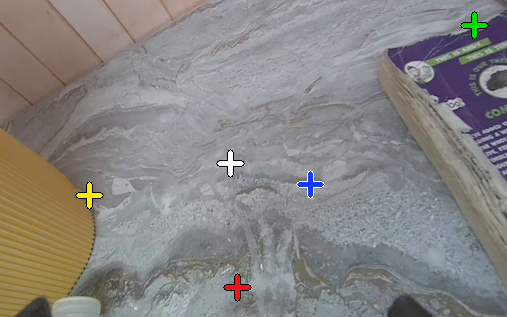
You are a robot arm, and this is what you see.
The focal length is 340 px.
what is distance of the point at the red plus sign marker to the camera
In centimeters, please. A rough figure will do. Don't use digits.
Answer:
thirty centimetres
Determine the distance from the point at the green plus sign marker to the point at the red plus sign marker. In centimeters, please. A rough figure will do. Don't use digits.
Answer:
twenty-nine centimetres
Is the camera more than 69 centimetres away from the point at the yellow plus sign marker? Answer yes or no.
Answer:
no
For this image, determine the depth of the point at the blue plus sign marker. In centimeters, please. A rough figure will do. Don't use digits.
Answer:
thirty-one centimetres
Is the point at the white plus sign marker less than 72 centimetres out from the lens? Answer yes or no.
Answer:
yes
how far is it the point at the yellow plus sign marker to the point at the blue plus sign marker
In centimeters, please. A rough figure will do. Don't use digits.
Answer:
twenty-six centimetres
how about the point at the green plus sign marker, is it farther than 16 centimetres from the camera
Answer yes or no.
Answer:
yes
